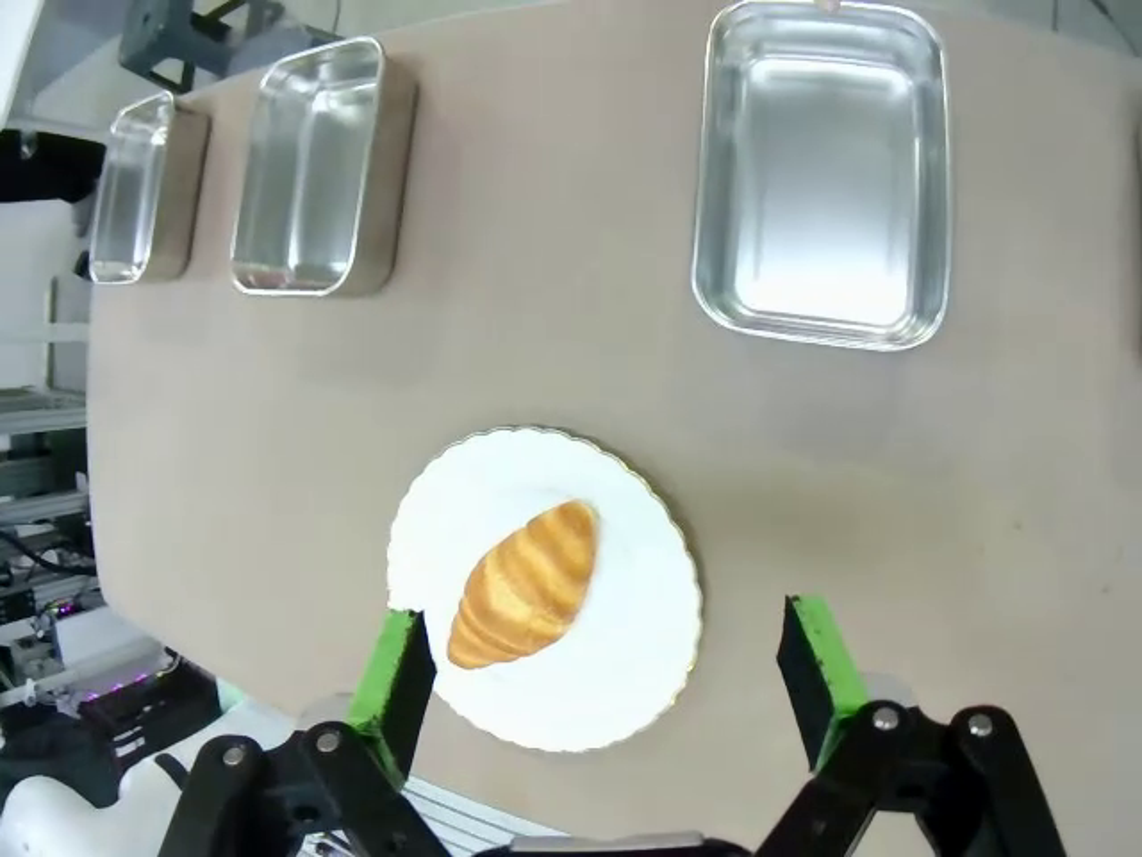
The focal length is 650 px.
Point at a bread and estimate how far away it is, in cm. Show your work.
Pixel: (523, 586)
Opposite edges: (488, 551), (567, 629)
Apparent size = sqrt((567 - 488)^2 + (629 - 551)^2) = 111 px
Actual size ≈ 6.8 cm
Depth = focal length * actual size / apparent size = 650 * 6.8 / 111 = 39.8 cm
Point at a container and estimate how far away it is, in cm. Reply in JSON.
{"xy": [821, 199], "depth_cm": 32.8}
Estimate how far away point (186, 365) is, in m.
0.533
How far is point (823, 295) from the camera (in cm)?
33.5
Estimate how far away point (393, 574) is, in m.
0.446
